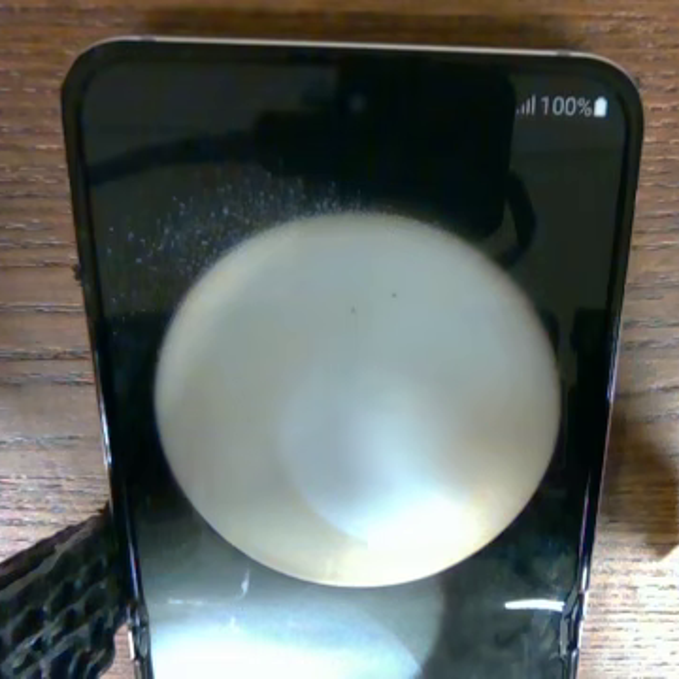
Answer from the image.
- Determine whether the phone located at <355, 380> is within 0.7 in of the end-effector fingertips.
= no
